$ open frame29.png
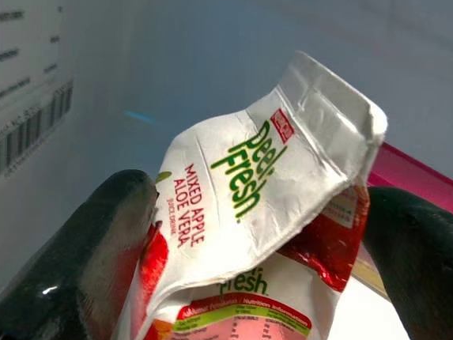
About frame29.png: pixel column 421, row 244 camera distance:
0.068 metres.
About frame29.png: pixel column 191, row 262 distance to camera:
0.079 metres.
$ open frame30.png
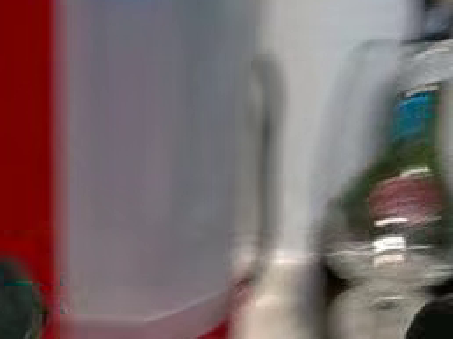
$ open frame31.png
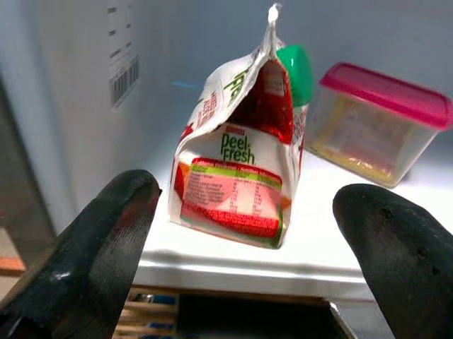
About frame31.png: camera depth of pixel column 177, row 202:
0.167 metres.
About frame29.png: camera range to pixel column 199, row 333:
0.081 metres.
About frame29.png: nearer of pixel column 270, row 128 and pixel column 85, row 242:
Pixel column 85, row 242.
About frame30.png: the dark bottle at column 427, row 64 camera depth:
0.385 metres.
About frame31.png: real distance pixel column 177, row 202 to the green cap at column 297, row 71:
0.097 metres.
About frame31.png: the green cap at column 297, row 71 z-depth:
0.144 metres.
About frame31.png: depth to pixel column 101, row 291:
0.061 metres.
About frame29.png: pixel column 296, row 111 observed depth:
0.088 metres.
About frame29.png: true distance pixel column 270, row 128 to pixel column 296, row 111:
0.011 metres.
